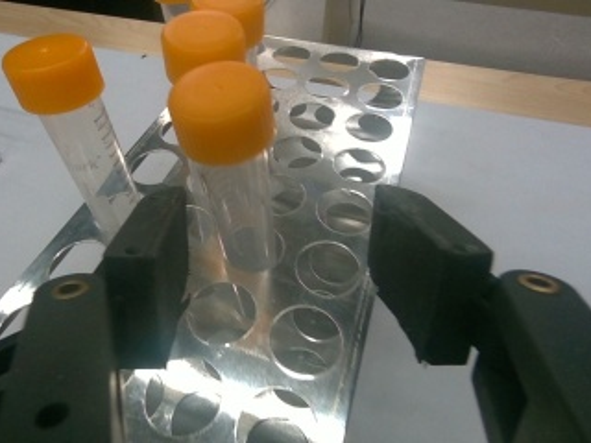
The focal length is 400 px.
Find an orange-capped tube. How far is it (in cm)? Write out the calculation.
Pixel: (204, 37)
Edge pixels: (162, 53), (241, 27)
Span in pixels = √((241 - 162)² + (53 - 27)²) = 83 px
Real span ≈ 2.0 cm
Distance from the camera = focal length × real span / span in pixels = 400 × 2.0 / 83 = 9.6 cm
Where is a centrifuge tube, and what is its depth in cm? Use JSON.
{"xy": [50, 69], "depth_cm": 9.0}
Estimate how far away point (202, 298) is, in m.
0.113
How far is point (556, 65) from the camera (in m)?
1.610
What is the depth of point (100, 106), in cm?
10.4
